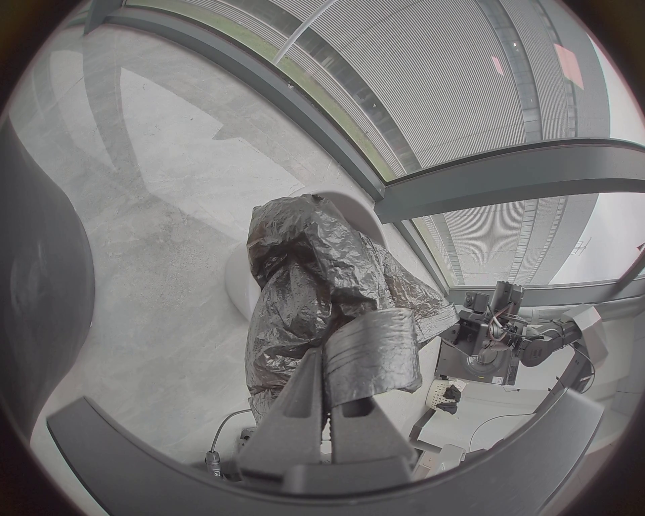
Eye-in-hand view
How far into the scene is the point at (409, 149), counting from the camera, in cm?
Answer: 53.0 cm
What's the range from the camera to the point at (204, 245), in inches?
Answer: 11.6 in
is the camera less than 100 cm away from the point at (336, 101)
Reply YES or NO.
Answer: YES
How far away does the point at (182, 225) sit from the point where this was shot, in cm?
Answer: 26.7 cm
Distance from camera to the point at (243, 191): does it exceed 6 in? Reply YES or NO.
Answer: YES
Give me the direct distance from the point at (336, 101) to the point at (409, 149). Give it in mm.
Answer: 309 mm
